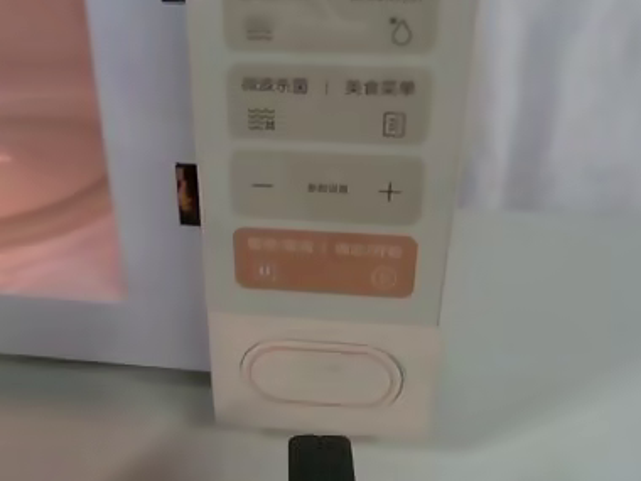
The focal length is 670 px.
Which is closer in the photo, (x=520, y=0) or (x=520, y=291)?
(x=520, y=291)

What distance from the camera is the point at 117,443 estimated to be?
0.26m

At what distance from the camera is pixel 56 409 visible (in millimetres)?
275

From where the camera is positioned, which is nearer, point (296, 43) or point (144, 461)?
point (296, 43)

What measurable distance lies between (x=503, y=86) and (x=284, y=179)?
0.34 m

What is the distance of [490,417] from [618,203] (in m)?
0.32

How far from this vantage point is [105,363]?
11.82 inches

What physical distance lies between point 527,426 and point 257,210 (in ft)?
0.50

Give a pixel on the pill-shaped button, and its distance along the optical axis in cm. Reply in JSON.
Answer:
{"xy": [323, 372], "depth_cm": 23.9}

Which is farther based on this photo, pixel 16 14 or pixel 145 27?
pixel 16 14

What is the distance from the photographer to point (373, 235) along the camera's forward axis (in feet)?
0.69

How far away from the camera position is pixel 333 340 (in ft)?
0.76

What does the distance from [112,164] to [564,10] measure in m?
0.38

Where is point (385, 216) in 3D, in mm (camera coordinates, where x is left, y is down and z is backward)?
(-20, -7, -207)

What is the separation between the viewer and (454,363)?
31.2cm

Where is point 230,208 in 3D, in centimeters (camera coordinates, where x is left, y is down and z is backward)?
(2.9, -1.0, -21.0)

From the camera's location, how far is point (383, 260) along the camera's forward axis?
0.704 ft

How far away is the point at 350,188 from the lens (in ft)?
0.67

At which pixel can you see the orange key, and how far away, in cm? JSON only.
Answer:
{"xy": [326, 262], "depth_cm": 21.6}
